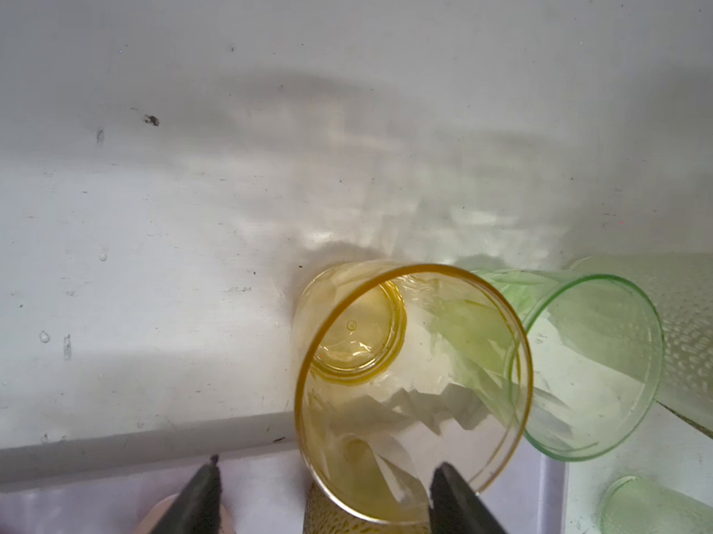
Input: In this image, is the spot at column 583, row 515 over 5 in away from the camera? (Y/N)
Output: Y
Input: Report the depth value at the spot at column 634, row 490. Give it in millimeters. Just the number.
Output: 273
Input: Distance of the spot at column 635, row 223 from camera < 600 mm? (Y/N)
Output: Y
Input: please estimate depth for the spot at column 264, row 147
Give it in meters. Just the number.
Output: 0.18
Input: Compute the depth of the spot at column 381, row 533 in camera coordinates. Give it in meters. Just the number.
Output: 0.15
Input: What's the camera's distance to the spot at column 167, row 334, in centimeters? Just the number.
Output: 18
